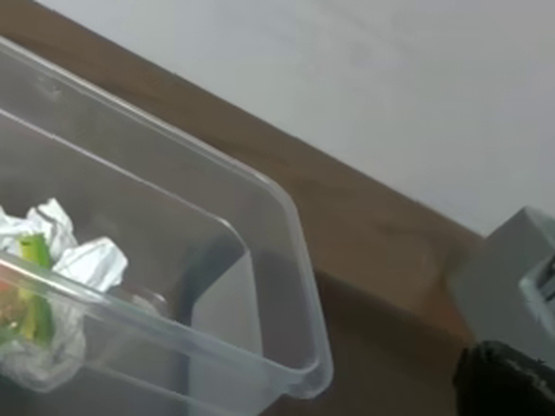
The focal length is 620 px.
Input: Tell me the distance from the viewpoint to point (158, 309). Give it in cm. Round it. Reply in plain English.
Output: The camera is separated from point (158, 309) by 35 cm.
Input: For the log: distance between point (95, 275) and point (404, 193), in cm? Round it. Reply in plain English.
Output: Between point (95, 275) and point (404, 193), the distance is 55 cm.
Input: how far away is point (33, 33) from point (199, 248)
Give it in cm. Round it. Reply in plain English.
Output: Measured in 3D, the distance from point (199, 248) to point (33, 33) is 29 cm.
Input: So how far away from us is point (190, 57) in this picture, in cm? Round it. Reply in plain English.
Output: The distance from the camera to point (190, 57) is 61 cm.
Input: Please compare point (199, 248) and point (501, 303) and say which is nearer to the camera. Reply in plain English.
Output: Of point (199, 248) and point (501, 303), nearest the camera position is point (199, 248).
